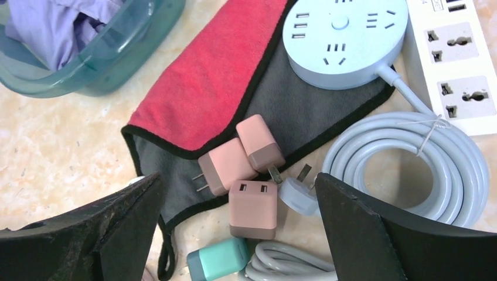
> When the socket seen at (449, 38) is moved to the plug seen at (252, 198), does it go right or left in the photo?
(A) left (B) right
(A) left
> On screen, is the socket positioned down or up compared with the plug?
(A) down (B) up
(B) up
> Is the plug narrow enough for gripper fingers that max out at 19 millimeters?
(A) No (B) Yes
(A) No
